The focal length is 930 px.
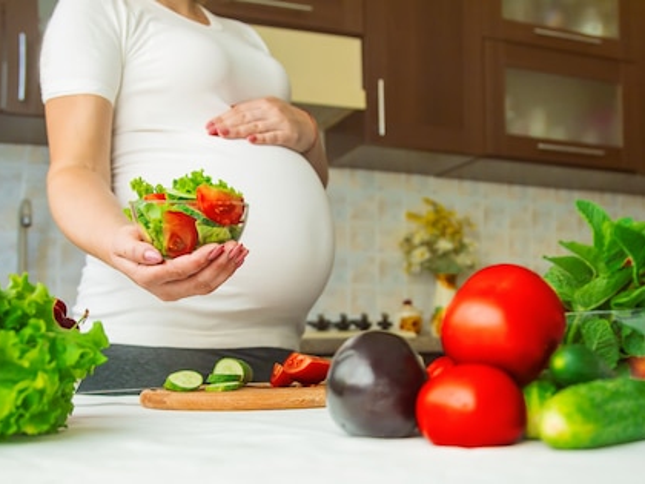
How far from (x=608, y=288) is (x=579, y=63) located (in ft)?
8.17

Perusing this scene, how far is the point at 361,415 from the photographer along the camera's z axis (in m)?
0.58

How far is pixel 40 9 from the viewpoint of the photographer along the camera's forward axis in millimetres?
2288

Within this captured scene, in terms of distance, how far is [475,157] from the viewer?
2807 millimetres

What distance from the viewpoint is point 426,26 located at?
9.06ft

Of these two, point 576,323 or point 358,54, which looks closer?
point 576,323

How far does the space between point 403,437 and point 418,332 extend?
2291mm

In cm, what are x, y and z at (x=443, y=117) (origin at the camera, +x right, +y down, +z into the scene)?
(35, -37, 275)

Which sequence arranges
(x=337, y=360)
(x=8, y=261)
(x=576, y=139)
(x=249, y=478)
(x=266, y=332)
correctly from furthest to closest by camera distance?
1. (x=576, y=139)
2. (x=8, y=261)
3. (x=266, y=332)
4. (x=337, y=360)
5. (x=249, y=478)

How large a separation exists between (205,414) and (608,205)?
9.67 feet

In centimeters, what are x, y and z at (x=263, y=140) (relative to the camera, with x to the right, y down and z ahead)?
(-8, -14, 128)

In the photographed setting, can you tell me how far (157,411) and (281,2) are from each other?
6.10ft

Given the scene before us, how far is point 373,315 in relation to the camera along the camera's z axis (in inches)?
116

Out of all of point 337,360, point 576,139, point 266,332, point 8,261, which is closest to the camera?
point 337,360

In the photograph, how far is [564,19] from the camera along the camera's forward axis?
303cm

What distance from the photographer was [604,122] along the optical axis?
3.07m

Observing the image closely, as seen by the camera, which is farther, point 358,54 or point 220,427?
point 358,54

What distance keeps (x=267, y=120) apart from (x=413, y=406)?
0.76m

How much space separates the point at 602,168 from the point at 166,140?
2.06m

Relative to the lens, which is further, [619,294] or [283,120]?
[283,120]

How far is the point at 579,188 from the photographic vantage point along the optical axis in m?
3.36

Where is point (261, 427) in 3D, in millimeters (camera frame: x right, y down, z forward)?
(-42, 128, 644)

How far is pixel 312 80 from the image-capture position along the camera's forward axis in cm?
249
